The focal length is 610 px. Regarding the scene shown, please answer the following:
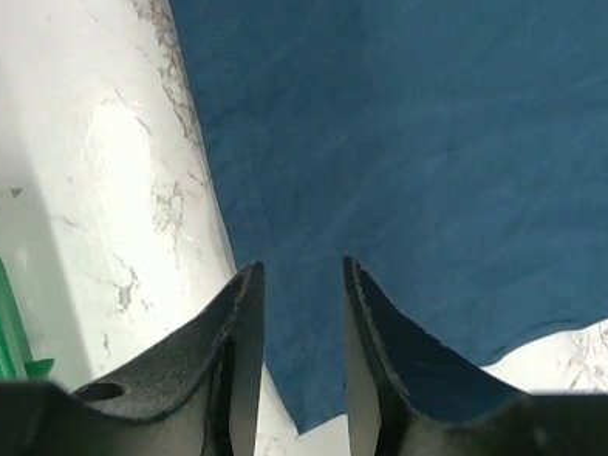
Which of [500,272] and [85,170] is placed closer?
[85,170]

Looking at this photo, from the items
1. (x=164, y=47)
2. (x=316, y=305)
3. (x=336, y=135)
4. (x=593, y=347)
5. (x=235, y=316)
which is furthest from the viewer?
(x=593, y=347)

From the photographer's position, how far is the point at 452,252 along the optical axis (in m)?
0.28

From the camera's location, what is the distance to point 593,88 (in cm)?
26.8

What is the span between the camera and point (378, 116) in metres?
0.25

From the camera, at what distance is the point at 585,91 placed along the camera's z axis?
0.27m

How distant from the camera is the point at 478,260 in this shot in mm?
283

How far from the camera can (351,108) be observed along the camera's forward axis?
9.89 inches

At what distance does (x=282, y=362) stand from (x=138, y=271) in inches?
3.02

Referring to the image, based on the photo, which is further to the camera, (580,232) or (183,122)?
(580,232)

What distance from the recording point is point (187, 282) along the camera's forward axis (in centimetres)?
26.0

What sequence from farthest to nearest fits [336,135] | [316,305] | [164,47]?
[316,305] > [336,135] > [164,47]

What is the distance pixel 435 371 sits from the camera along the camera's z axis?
0.270ft

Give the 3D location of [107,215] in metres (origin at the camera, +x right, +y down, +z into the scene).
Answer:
(-0.079, -0.005, 0.246)

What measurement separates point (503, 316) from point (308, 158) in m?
0.12

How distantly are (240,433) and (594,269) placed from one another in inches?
9.66

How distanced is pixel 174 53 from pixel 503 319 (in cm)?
19.5

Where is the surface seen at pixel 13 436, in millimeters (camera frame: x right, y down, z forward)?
(-16, 11, 34)

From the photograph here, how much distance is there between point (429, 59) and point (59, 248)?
17.1 centimetres

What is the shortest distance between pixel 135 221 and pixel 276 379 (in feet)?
0.32

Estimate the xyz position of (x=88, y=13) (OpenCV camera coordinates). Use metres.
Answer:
(-0.080, -0.080, 0.222)

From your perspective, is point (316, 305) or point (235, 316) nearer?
point (235, 316)

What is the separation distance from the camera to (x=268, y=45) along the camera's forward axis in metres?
0.24
